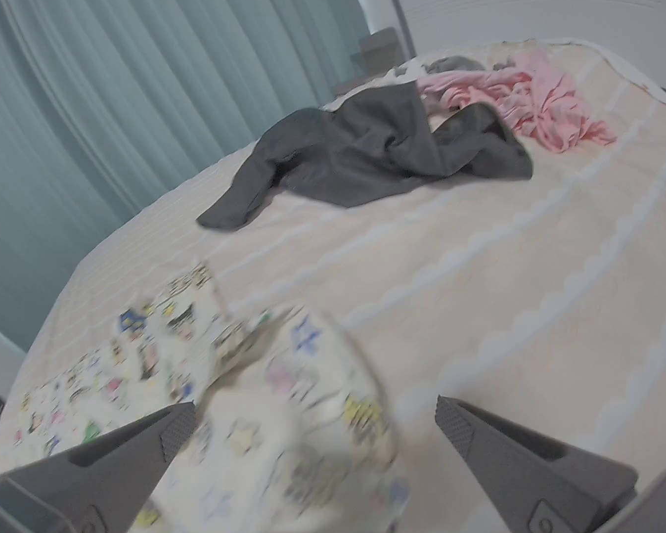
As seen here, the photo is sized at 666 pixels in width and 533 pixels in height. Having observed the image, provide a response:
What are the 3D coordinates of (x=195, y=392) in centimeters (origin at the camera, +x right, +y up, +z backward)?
(-9.8, -9.1, -15.6)

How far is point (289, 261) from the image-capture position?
0.273 m

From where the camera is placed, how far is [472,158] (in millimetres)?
238

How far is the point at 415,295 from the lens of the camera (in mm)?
189

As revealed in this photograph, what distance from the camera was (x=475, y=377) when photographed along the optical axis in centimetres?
13.3

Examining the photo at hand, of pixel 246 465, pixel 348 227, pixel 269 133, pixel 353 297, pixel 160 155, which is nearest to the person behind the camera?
pixel 246 465

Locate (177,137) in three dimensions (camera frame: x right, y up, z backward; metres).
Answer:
(-0.782, 0.673, -1.096)

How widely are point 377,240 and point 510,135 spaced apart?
196 mm

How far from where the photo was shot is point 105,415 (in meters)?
0.182

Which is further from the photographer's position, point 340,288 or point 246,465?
point 340,288

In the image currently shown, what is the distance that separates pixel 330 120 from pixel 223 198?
0.214m

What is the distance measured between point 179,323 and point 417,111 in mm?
355

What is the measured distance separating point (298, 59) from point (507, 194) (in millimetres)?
1449

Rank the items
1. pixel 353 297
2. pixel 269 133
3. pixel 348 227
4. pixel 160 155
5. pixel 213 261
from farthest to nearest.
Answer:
pixel 160 155
pixel 269 133
pixel 213 261
pixel 348 227
pixel 353 297

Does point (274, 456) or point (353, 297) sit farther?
point (353, 297)

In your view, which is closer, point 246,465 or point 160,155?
point 246,465

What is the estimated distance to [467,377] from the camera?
0.441 ft

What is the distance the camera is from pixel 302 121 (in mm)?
401

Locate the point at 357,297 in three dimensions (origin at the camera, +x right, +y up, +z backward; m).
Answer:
(0.020, -0.025, -0.207)

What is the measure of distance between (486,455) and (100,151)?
1625 mm

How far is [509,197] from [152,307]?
17.93 inches

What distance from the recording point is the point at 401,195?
29.3 centimetres

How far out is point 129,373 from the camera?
0.216 metres
